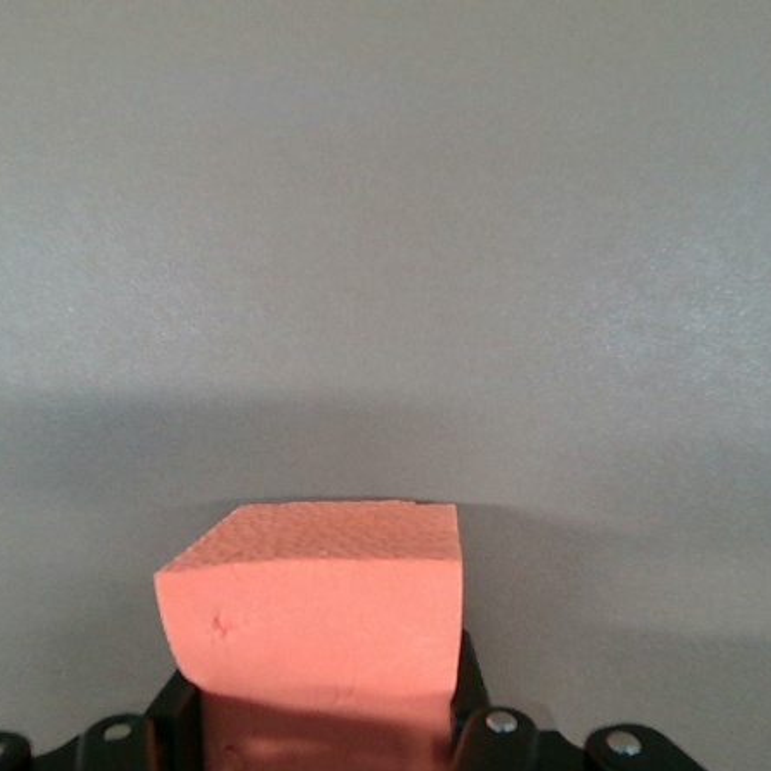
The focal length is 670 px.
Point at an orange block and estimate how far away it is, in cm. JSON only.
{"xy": [311, 616], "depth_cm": 12.1}
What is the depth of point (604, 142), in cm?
18.2
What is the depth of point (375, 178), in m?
0.19
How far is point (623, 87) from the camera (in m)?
0.18
